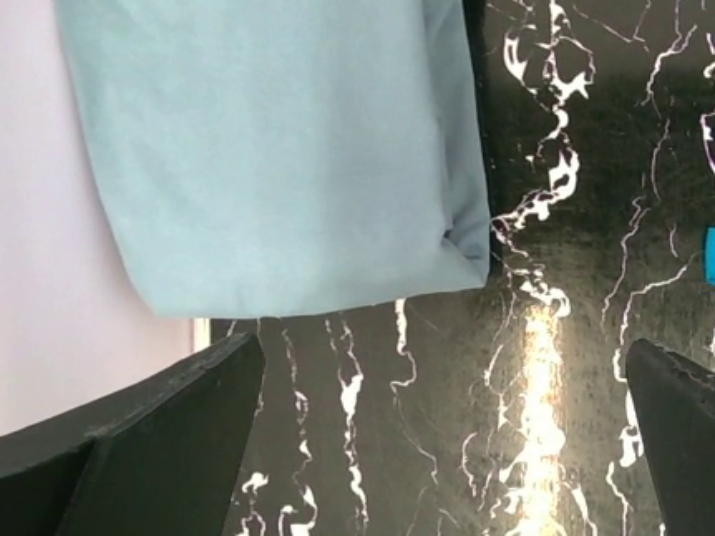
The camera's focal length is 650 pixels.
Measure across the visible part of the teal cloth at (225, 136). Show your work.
Physical size: about 24.7 cm
Edges: (90, 158), (473, 96)
Size in the image = sqrt((473 - 90)^2 + (158 - 96)^2) = 388 px
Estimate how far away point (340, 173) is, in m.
0.341
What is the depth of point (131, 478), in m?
0.091
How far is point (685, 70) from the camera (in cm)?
34.7
